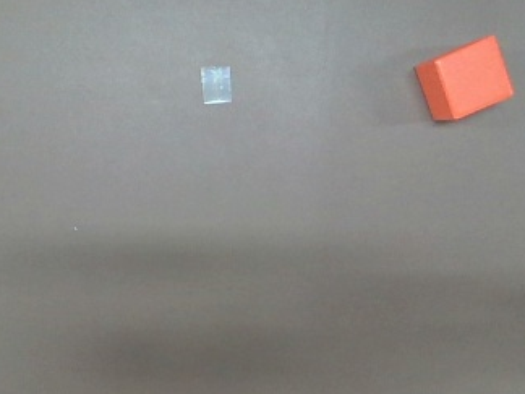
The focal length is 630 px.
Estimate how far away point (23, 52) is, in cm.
52.1
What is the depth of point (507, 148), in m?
0.533
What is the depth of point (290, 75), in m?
0.523
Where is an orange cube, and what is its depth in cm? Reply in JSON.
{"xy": [464, 81], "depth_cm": 47.6}
